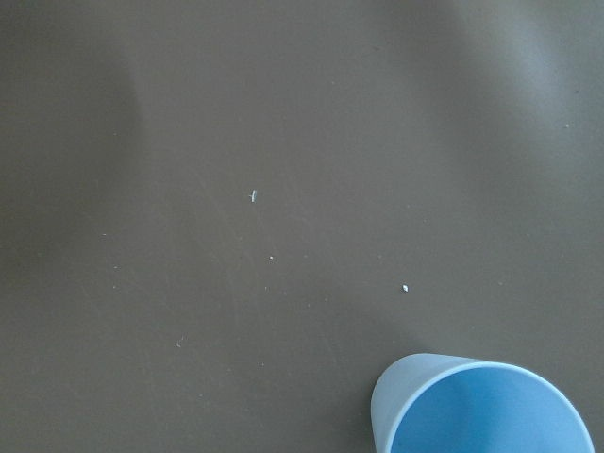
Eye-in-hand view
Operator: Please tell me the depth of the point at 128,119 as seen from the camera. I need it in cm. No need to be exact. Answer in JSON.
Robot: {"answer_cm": 26}
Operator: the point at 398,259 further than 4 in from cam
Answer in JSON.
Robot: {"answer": true}
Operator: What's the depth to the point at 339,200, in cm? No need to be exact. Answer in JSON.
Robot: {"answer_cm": 25}
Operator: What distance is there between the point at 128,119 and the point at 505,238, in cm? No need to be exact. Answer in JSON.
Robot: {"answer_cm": 23}
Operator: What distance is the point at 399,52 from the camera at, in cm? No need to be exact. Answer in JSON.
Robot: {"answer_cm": 27}
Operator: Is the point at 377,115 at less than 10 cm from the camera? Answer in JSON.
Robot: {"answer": false}
